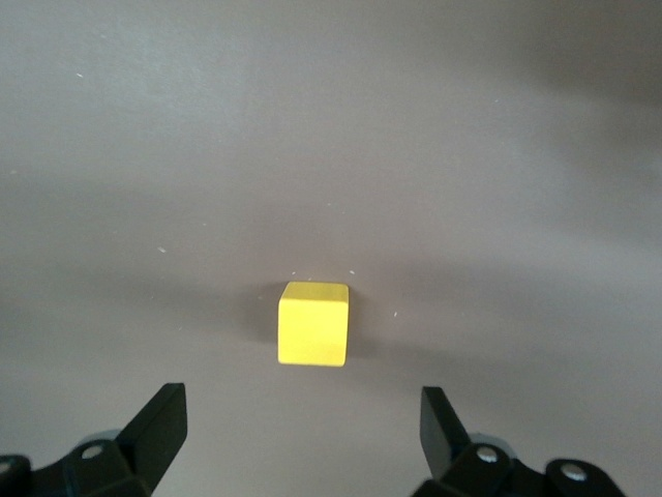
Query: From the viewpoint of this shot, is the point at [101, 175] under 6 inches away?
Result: Nope
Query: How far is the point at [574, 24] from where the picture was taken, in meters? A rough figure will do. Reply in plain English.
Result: The camera is separated from the point at [574, 24] by 0.28 meters.
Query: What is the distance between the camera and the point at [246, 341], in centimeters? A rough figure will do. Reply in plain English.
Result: The distance from the camera to the point at [246, 341] is 34 centimeters.
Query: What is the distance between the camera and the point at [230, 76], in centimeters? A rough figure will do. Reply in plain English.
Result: The point at [230, 76] lies at roughly 30 centimeters from the camera.
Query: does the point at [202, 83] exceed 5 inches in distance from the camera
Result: Yep
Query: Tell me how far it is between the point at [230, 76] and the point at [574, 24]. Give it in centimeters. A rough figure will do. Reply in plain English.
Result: Taking depth into account, the point at [230, 76] and the point at [574, 24] are 25 centimeters apart.
